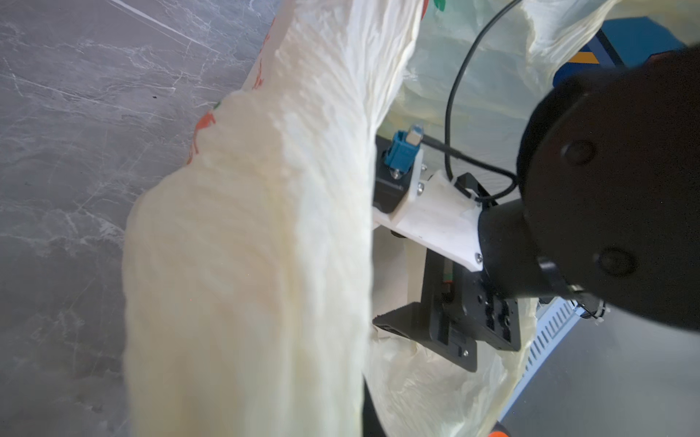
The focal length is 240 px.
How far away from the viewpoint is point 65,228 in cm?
21.2

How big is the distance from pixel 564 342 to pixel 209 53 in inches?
23.69

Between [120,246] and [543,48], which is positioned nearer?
[543,48]

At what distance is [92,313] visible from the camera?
0.204m

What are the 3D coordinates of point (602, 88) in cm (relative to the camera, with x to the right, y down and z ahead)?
(7.2, -3.2, 6.8)

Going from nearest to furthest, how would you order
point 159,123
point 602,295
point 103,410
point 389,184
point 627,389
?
1. point 602,295
2. point 389,184
3. point 103,410
4. point 159,123
5. point 627,389

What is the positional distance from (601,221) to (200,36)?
38.9 centimetres

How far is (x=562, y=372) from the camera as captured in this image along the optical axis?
340 mm

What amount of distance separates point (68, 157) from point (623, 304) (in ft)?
1.226

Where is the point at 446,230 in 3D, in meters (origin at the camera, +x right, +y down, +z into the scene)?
(0.064, 0.009, 0.152)

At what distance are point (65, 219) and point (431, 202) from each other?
0.995 ft

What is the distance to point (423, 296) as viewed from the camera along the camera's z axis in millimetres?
163

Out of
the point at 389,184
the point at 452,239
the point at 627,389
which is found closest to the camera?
the point at 389,184

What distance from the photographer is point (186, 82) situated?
276 mm

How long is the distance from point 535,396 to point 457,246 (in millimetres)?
318

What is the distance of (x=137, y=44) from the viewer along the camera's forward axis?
26.9 centimetres

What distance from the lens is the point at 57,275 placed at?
0.665 feet

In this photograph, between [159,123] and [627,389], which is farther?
[627,389]

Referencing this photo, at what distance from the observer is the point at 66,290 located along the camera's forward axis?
0.202 metres

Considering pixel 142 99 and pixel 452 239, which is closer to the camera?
pixel 452 239

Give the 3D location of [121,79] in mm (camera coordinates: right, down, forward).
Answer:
(-230, -131, 255)

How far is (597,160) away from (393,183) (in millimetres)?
74

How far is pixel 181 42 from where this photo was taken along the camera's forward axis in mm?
286
